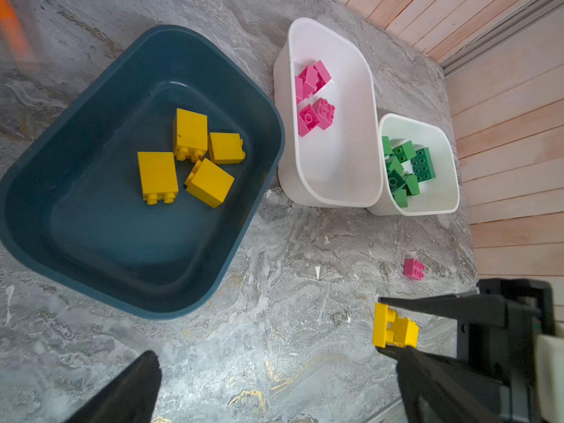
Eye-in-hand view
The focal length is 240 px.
Wrist image vertical direction from the gripper axis for the pink brick @ 324,110 = up
depth of the pink brick @ 324,110 = 38.4 cm
the yellow brick @ 209,181 offset left or right of the gripper = left by 7.1 cm
